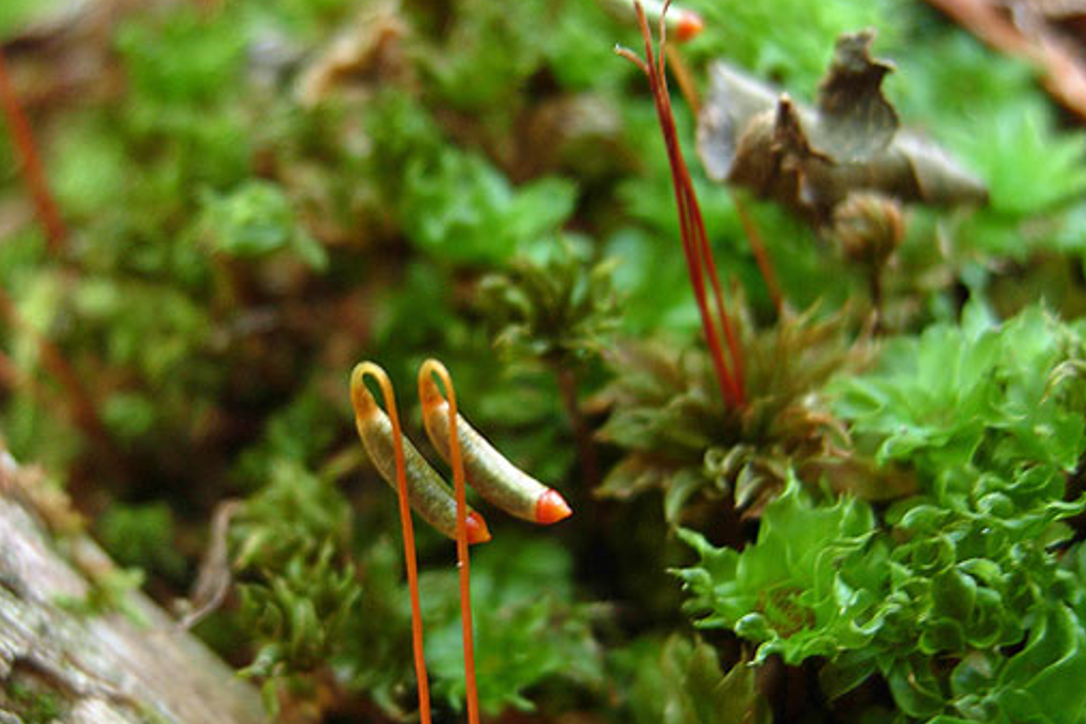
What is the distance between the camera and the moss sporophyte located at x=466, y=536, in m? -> 0.048
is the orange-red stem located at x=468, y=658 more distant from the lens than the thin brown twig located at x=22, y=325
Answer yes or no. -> No
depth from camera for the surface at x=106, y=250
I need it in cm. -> 7.2
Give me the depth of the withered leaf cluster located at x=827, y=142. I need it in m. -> 0.057
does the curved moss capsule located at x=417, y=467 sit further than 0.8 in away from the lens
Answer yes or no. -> Yes
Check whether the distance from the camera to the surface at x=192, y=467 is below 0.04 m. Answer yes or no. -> No
